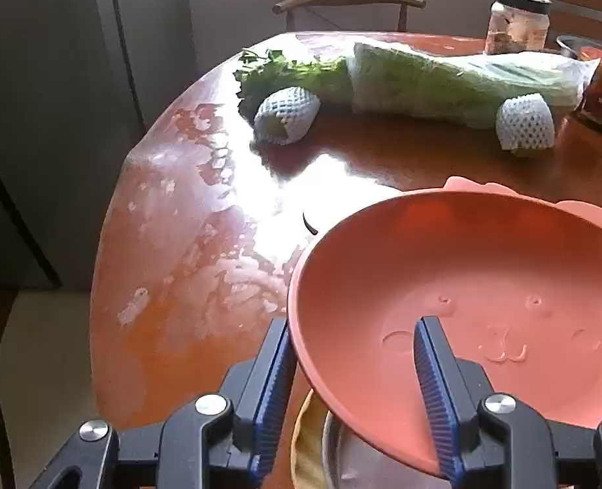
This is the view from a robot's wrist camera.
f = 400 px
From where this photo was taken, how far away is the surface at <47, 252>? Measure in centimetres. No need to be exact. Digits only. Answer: 108
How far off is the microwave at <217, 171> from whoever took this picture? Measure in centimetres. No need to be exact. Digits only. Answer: Microwave not found
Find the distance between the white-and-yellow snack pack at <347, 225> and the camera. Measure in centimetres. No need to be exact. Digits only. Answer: White-and-yellow snack pack not visible
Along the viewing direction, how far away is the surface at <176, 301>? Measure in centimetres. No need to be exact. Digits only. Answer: 27
